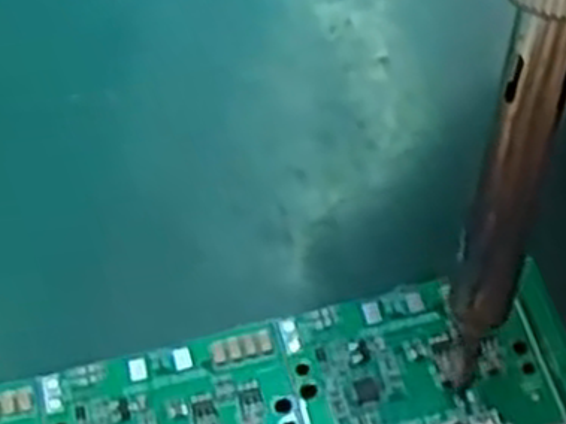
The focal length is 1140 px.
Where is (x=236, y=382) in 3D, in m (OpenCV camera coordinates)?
(-0.006, 0.024, 0.159)

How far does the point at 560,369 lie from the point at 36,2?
11.8 cm

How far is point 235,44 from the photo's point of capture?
20.6cm

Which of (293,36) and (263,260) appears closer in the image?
(263,260)

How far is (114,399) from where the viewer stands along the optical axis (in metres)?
0.159

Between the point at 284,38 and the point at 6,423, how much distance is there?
0.085 m

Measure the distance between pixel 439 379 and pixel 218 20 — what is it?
84 millimetres

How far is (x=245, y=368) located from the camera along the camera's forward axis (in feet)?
0.525

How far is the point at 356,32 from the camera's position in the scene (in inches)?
7.91

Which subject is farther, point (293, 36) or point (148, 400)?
point (293, 36)

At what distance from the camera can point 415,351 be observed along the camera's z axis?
16.1 centimetres

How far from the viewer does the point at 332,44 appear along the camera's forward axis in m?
0.200

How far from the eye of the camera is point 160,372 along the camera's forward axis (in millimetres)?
161

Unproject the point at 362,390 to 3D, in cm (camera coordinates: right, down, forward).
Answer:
(1.1, 2.4, 15.8)

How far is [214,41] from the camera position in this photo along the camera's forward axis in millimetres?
206

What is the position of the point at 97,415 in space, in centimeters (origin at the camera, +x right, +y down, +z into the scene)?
(-2.5, 2.8, 15.7)

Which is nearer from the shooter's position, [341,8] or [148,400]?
[148,400]

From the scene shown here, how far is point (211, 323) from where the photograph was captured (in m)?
0.168
